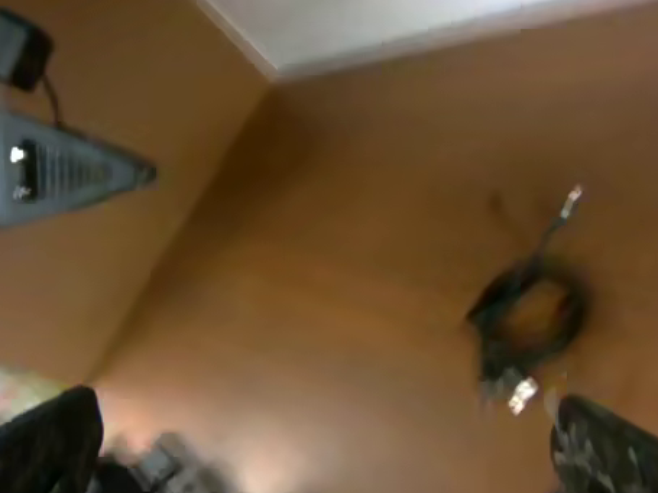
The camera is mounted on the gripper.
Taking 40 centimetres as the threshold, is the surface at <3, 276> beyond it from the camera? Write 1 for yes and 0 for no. 1
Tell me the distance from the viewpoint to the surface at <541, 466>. 36.0 centimetres.
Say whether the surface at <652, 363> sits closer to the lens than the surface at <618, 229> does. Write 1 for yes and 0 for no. 1
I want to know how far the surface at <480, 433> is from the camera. 40.2 centimetres.
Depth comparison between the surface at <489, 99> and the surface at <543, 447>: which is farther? The surface at <489, 99>.
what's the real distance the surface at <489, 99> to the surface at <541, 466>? 43.5 centimetres.
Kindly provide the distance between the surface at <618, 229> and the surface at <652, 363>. 12.3 centimetres.
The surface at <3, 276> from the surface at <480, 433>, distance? 85.4 centimetres.
